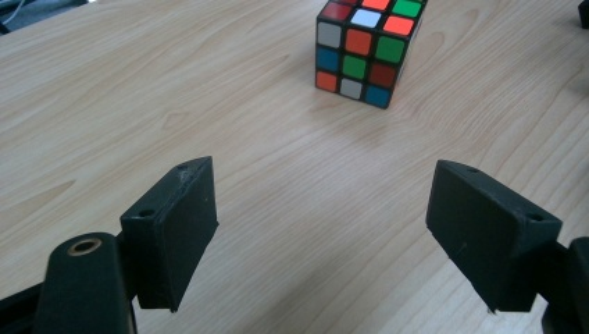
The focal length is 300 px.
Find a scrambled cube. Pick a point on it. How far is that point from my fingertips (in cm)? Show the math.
Where the fingertips would meet: pixel (320, 187), depth ~ 11.4 cm
Scrambled cube: pixel (367, 28), depth ~ 17.1 cm
Forward = object depth - fingertip depth = 17.1 - 11.4 = 5.7 cm
Right of the fingertips ~ 3.2 cm
Down from the fingertips ~ -8.7 cm
Distance = sqrt(forward**2 + right**2 + down**2) = sqrt(5.7**2 + 3.2**2 + (-8.7)**2) = 10.9 cm
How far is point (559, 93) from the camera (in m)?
0.214
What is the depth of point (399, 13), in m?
0.176
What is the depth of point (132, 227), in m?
0.065
